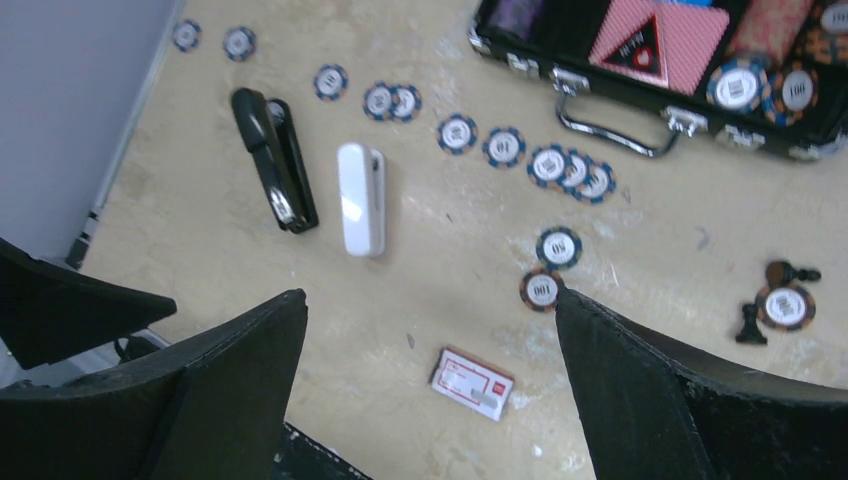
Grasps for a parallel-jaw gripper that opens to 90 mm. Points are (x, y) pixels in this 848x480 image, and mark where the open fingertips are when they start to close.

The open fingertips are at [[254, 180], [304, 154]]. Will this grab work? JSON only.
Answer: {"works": true}

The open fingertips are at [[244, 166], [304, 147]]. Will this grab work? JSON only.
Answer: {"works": true}

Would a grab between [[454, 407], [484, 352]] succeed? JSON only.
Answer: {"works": true}

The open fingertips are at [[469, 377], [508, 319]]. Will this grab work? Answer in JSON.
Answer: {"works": false, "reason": "finger_hits_object"}

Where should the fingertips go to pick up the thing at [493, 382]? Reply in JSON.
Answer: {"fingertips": [[460, 412], [484, 352]]}

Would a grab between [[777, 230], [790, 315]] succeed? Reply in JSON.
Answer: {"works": true}

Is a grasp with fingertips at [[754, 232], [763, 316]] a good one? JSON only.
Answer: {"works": false, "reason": "slips"}

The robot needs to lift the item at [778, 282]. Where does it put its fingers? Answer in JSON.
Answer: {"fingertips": [[783, 231], [791, 315]]}

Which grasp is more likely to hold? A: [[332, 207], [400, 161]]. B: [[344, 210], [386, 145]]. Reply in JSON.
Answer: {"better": "A", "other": "slips"}

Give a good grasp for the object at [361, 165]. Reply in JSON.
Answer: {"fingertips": [[332, 175], [401, 223]]}

